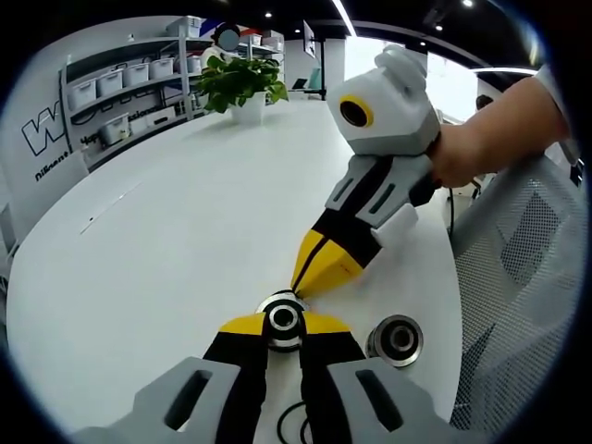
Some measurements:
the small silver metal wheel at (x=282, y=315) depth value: 12 centimetres
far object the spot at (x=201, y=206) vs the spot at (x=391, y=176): The spot at (x=201, y=206)
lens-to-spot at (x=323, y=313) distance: 14 centimetres
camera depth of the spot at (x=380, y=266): 18 centimetres
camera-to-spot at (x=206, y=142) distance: 51 centimetres
